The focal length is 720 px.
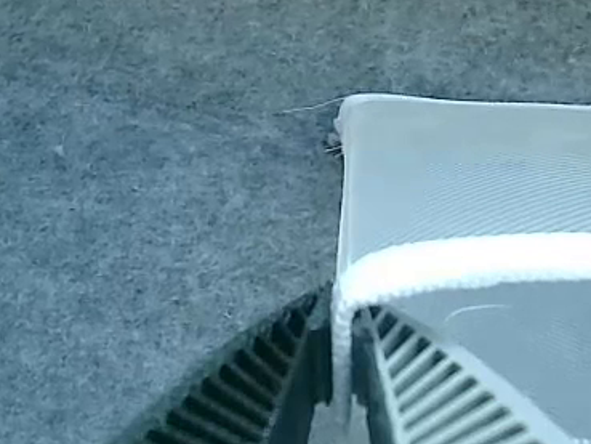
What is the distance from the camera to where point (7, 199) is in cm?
30.5

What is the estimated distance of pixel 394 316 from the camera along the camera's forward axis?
0.12 meters

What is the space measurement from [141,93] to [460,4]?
142 mm

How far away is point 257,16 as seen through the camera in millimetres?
313

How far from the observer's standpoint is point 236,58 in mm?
310

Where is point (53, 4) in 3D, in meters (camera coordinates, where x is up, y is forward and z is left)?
(0.094, 0.321, 0.103)

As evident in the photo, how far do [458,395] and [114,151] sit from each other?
238 mm

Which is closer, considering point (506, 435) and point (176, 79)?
point (506, 435)

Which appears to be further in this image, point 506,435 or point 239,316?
point 239,316

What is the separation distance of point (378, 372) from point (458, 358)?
1.2 cm

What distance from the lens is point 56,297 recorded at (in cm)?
29.6

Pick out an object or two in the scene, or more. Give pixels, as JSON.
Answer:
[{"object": "white mesh pouch", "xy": [567, 217]}]

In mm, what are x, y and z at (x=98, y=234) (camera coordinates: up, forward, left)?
(-5, 299, 78)

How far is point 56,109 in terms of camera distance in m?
0.31

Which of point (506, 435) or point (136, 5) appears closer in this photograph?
point (506, 435)

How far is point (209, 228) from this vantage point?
0.970ft

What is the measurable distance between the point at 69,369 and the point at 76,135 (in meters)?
0.09

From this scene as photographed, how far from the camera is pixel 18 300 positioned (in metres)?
0.30
